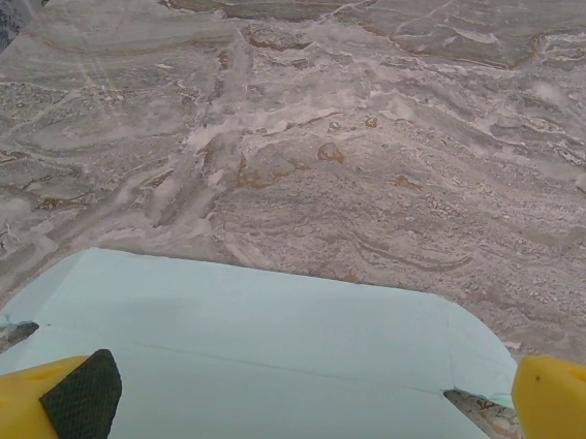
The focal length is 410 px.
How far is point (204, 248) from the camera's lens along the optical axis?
185 mm

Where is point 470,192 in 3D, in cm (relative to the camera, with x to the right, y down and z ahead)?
(8.7, -1.3, 19.6)

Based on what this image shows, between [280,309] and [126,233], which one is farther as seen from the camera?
[126,233]

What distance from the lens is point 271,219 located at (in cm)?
19.2

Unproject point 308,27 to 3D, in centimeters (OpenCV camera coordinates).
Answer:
(1.1, -14.0, 29.7)

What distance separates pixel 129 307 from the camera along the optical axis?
167 mm

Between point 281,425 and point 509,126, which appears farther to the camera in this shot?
point 509,126

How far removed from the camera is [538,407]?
8.1 centimetres

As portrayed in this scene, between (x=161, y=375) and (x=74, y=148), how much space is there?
147mm

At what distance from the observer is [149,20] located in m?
0.32

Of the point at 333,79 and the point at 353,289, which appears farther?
the point at 333,79

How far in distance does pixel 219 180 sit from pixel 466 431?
6.03 inches

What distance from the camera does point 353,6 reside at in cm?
31.3

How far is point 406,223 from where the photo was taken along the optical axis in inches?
7.34

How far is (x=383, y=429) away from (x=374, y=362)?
0.02 m

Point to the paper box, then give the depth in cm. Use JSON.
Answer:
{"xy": [279, 350], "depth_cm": 15.2}

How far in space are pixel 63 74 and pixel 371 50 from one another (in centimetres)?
20.8

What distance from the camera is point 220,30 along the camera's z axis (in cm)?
30.1
